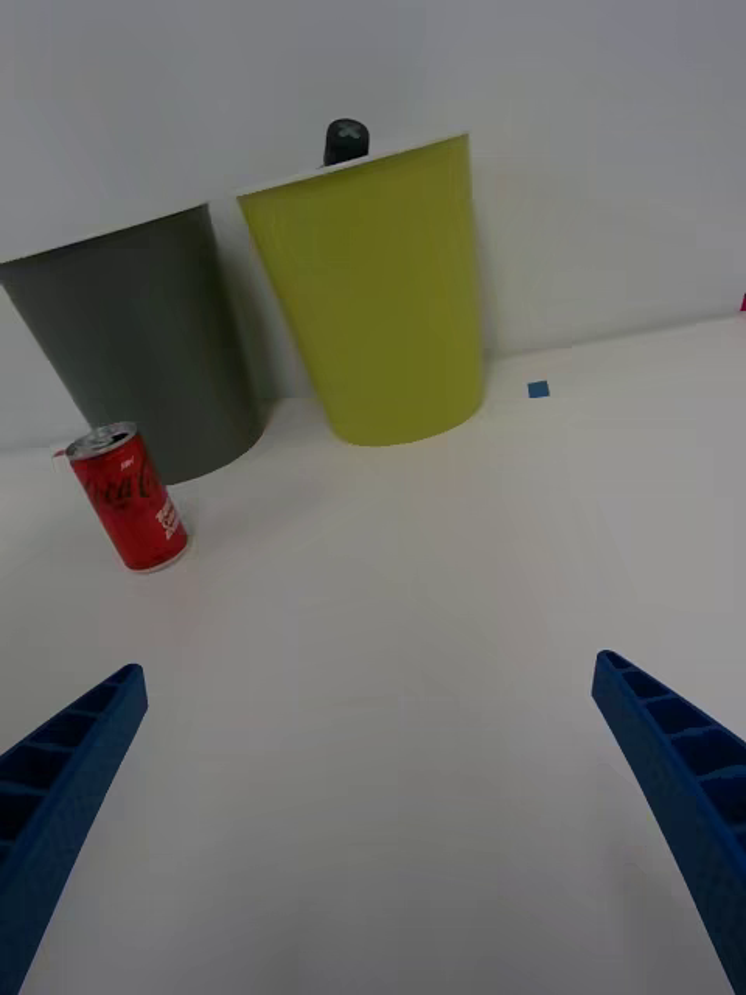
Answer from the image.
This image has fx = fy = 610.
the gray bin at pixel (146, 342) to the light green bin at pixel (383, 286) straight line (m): 0.208
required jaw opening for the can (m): 0.050
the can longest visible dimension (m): 0.111
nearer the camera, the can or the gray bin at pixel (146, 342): can
